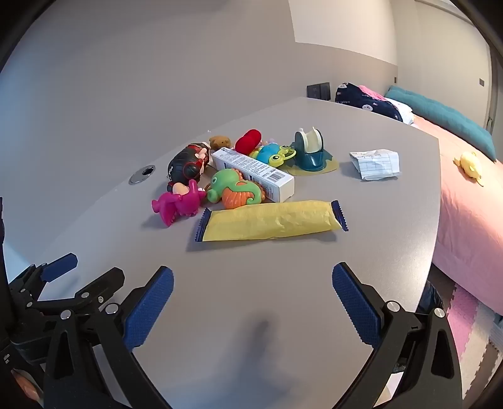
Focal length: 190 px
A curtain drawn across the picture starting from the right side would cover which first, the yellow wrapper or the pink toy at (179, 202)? the yellow wrapper
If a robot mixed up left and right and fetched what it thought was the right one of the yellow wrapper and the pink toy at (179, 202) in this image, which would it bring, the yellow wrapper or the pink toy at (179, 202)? the pink toy
